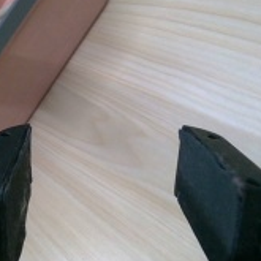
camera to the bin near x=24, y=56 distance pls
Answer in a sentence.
That's 29.0 cm.

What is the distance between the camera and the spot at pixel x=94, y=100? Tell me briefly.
Maybe 30.5 cm.

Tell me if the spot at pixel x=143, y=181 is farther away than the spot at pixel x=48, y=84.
no

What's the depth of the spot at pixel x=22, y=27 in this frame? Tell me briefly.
Approximately 27.7 cm.

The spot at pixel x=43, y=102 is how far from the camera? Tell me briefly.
Looks like 33.3 cm.

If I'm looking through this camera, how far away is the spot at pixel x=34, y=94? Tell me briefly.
Roughly 31.9 cm.

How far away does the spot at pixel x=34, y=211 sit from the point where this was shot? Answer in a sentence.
It's about 28.6 cm away.

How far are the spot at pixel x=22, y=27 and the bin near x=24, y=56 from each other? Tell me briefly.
Best guess: 2.5 cm.

